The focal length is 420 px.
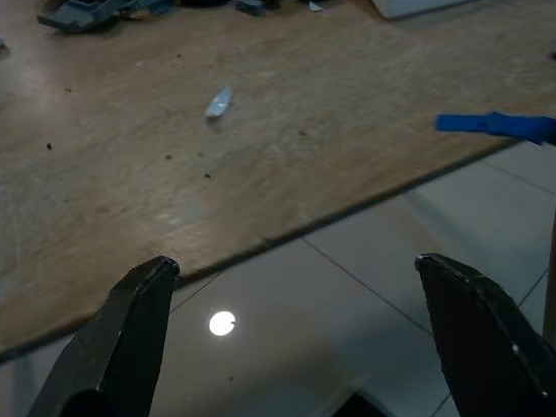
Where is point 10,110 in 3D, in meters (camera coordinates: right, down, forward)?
(-0.219, -0.081, 0.331)

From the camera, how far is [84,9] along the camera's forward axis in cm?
43.3

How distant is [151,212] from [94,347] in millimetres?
166

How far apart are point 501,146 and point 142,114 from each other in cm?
24.1

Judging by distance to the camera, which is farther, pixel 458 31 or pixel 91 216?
pixel 458 31

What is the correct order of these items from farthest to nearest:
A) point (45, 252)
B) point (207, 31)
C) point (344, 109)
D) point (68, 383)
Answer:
point (207, 31) > point (344, 109) > point (45, 252) > point (68, 383)

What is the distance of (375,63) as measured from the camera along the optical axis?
316 millimetres

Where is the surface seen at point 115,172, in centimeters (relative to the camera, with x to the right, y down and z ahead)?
(-10.3, -2.2, 25.7)

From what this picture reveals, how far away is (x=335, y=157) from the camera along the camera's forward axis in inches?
9.67

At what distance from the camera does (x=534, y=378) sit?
6.7cm

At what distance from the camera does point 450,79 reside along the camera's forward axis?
0.292 meters

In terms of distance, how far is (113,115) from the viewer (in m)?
0.306

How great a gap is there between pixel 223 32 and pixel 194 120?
0.455 ft

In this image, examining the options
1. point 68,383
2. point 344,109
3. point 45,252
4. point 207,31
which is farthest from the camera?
point 207,31

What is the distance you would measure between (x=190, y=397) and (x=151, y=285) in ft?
2.903

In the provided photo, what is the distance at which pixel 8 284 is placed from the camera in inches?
8.07

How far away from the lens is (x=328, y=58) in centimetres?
32.8

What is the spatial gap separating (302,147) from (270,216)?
0.059 metres

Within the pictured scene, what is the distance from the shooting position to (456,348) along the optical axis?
8.9 centimetres

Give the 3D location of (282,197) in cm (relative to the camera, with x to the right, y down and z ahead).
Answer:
(0.2, -0.6, 22.7)

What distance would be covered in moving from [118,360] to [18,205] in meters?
0.222

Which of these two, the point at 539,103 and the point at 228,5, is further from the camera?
the point at 228,5

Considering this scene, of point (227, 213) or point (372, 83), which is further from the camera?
point (372, 83)
